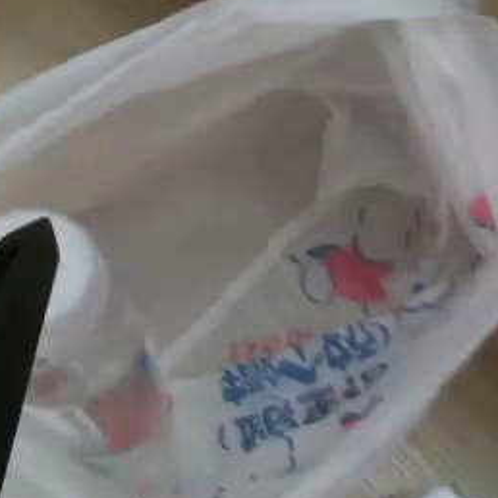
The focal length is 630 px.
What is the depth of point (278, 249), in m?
0.389
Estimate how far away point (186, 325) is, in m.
0.366
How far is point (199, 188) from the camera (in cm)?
40.1
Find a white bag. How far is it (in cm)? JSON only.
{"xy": [311, 151], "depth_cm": 41.7}
